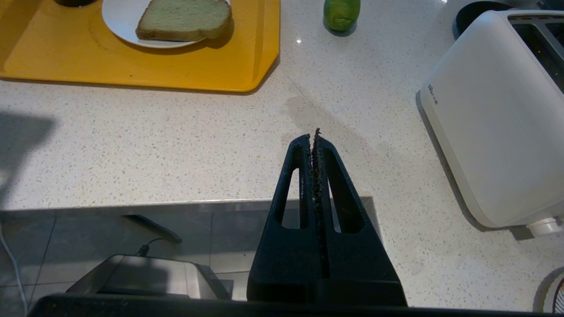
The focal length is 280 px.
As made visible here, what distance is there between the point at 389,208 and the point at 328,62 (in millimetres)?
257

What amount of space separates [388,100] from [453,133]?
0.116 meters

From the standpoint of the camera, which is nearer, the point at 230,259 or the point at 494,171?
the point at 494,171

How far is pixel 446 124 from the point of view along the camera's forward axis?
0.377m

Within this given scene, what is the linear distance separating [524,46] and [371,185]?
8.53 inches

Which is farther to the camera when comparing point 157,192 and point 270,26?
point 270,26

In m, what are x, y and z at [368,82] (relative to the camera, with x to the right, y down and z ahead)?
(0.139, -0.126, 0.461)

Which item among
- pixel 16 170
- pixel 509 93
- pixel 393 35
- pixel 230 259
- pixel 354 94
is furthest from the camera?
pixel 230 259

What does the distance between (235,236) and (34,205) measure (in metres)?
0.883

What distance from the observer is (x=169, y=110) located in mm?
399

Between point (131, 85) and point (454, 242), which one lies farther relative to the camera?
point (131, 85)

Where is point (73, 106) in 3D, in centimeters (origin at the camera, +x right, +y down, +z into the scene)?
(-28.9, -7.3, 38.6)

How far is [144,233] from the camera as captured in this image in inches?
44.78

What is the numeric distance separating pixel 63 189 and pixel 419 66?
560mm

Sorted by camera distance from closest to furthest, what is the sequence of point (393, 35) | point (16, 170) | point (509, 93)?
point (509, 93) < point (16, 170) < point (393, 35)

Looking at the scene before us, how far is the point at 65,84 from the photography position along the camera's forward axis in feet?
1.315

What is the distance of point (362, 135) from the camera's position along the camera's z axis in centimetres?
41.3

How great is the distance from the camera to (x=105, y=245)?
1.095 metres

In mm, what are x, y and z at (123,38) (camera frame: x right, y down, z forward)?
(-244, -185, 428)

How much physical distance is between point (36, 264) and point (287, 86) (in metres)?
1.202

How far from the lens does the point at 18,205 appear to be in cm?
32.0

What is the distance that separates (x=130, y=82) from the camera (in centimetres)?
40.1

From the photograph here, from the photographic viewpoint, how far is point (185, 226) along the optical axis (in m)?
1.156
